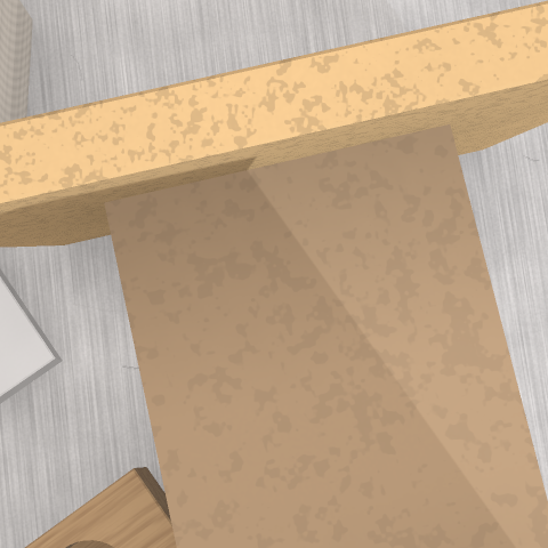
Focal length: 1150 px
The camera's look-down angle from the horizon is 81 deg.
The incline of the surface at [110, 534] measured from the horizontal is 0 deg.
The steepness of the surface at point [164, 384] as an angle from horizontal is 0 deg.
